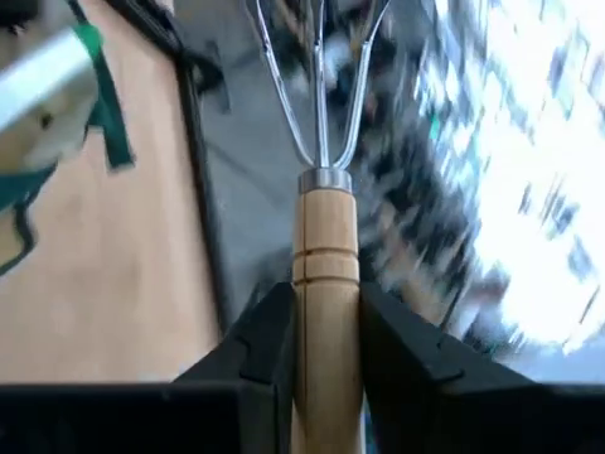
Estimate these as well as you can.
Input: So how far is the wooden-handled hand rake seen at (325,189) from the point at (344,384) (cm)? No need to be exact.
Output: 5 cm
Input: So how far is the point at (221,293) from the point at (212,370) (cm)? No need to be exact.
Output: 44 cm
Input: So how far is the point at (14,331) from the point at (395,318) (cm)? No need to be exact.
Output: 28 cm
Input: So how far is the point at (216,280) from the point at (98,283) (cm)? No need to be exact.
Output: 17 cm
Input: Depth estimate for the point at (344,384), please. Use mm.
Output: 87 mm
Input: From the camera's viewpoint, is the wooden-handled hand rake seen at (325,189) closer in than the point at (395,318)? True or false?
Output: False
